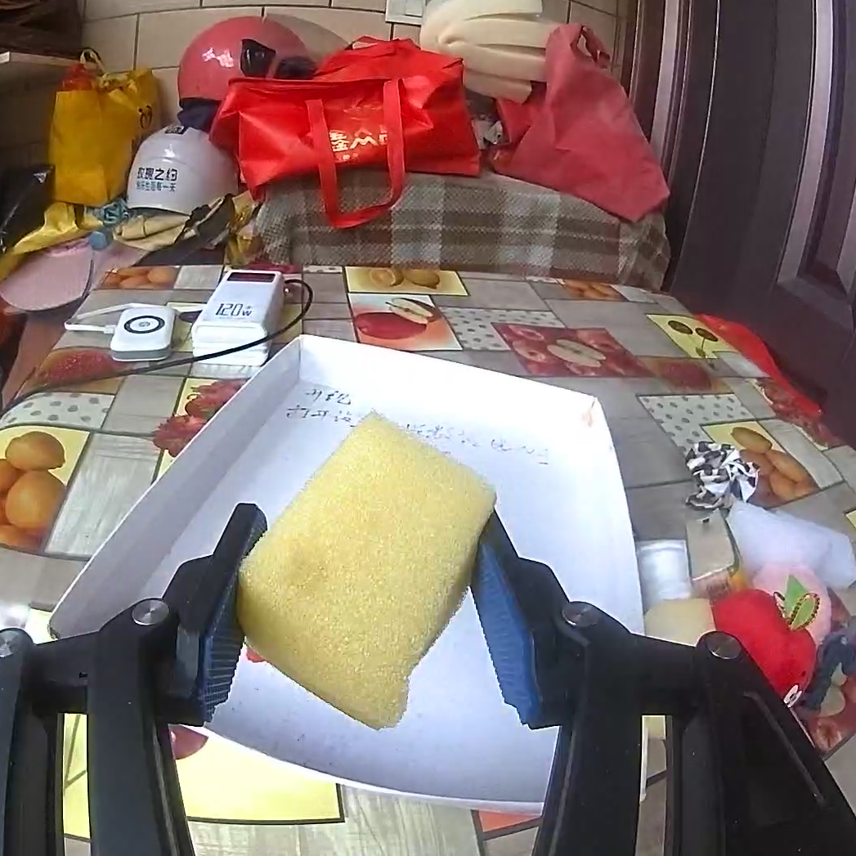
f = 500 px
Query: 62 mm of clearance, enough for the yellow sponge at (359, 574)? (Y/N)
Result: Y.
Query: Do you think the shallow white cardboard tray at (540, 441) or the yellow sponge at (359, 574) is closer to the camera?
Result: The yellow sponge.
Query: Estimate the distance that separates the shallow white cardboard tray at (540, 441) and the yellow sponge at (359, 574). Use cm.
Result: Around 31.2 cm.
